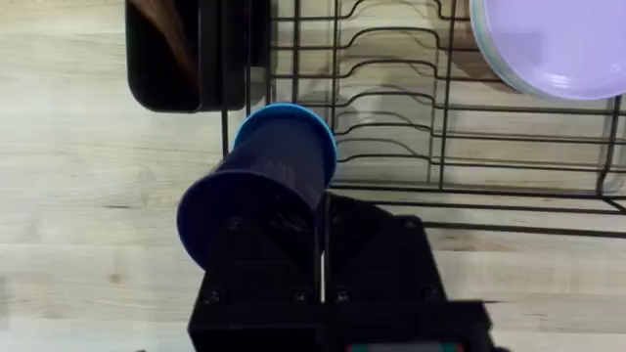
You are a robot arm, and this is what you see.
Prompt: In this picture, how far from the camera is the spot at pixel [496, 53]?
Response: around 287 mm

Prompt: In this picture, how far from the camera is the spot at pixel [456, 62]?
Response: around 356 mm

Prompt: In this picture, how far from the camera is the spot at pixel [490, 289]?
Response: around 390 mm

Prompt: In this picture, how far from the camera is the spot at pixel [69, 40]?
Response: around 372 mm

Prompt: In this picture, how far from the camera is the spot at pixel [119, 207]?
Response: around 396 mm

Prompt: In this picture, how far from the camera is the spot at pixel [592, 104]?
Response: around 355 mm

